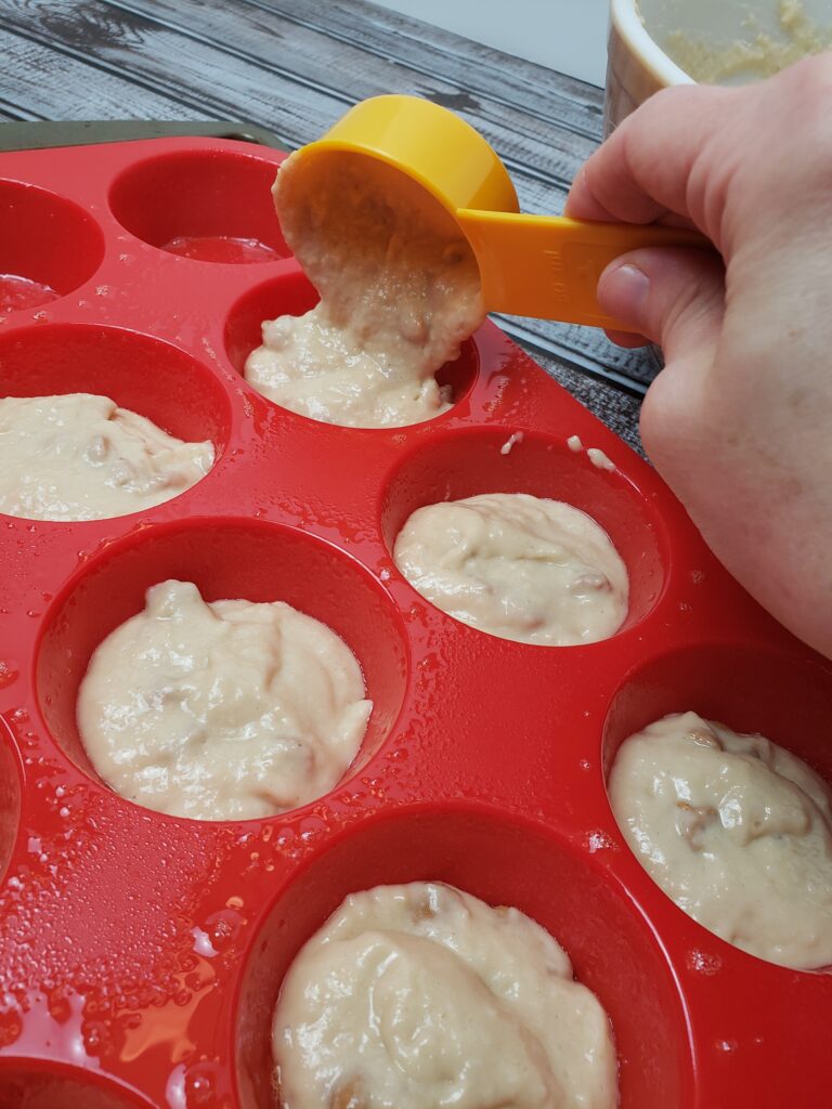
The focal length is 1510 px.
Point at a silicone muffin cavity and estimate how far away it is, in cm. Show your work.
Pixel: (223, 579)
Opposite edges: (50, 612), (389, 605)
Span in pixels = sqrt((389 - 50)^2 + (612 - 605)^2) = 339 px
Actual span: about 7.4 cm
Depth = focal length * actual span / span in pixels = 1510 * 7.4 / 339 = 33.0 cm
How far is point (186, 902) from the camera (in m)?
0.27
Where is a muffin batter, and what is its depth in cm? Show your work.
Pixel: (222, 705)
Opposite edges: (78, 701), (368, 712)
Span in pixels = sqrt((368 - 78)^2 + (712 - 701)^2) = 290 px
Actual span: about 6.0 cm
Depth = focal length * actual span / span in pixels = 1510 * 6.0 / 290 = 31.2 cm
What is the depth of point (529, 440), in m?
0.36
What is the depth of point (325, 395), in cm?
36.4
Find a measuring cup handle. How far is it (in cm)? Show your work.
Pixel: (557, 261)
Opposite edges: (479, 265), (712, 249)
Span in pixels = sqrt((712 - 479)^2 + (265 - 249)^2) = 234 px
Actual span: about 5.1 cm
Depth = focal length * actual span / span in pixels = 1510 * 5.1 / 234 = 32.9 cm
